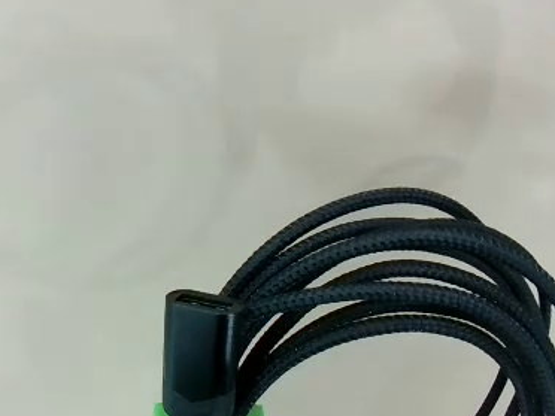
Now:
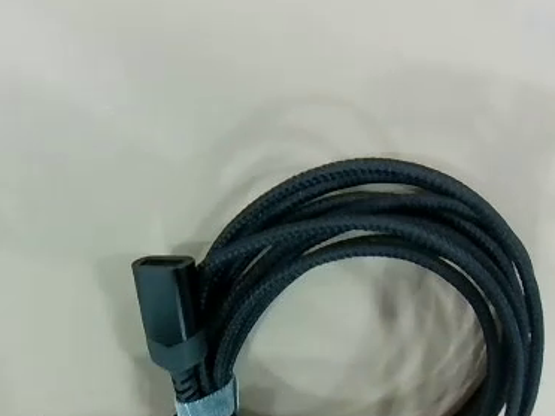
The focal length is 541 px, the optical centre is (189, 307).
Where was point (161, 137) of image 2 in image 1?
out of view
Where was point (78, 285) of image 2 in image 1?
out of view
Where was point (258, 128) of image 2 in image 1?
out of view
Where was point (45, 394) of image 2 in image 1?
out of view
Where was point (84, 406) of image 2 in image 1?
out of view
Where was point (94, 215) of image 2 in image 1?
out of view
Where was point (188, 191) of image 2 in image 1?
out of view
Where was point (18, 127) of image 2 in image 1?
out of view
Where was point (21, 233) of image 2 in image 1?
out of view
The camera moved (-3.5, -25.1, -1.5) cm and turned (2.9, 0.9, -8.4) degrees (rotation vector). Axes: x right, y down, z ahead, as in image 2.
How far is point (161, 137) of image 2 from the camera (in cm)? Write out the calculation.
In image 1: out of view, so can't triangulate
Depth by eye ≈ 15.3 cm
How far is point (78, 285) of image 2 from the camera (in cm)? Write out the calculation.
In image 1: out of view, so can't triangulate
Depth by eye ≈ 17.4 cm
